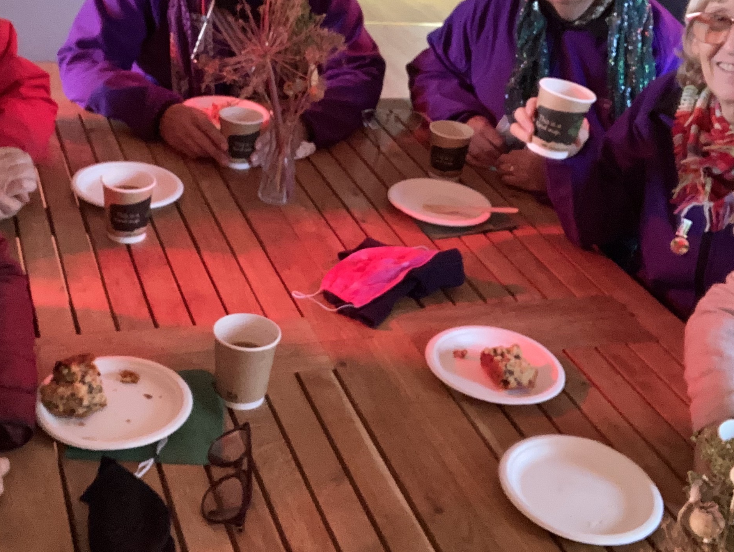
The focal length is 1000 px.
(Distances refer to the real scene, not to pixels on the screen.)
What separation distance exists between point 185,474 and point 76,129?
1227 millimetres

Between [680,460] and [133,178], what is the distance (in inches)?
46.4

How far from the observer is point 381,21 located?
18.3ft

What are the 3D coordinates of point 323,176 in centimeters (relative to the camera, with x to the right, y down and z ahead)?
(-10, -22, 217)

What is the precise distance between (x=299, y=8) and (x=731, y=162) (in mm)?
848

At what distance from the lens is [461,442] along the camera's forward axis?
1.41 meters

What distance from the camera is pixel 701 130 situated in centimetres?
195

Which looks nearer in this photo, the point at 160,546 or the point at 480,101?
the point at 160,546

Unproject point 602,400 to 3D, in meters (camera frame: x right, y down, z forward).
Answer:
(0.35, 0.19, 1.54)

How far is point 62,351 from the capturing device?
1472 millimetres

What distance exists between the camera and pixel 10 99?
2.11 metres

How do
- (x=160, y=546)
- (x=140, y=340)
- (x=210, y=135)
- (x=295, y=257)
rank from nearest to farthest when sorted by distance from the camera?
(x=160, y=546) → (x=140, y=340) → (x=295, y=257) → (x=210, y=135)

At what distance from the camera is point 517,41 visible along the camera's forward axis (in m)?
2.51

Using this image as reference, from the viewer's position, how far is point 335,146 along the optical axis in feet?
7.66

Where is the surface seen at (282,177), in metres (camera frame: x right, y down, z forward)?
(-0.17, -0.20, 2.00)

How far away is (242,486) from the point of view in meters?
1.27

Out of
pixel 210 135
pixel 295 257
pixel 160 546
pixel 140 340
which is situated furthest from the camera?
pixel 210 135

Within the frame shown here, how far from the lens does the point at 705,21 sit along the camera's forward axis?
186 centimetres

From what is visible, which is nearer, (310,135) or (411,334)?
(411,334)

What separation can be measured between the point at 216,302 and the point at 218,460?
0.40 meters

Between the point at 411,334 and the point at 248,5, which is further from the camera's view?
the point at 248,5

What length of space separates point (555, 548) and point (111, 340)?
70 centimetres

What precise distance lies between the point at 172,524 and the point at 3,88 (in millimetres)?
1291
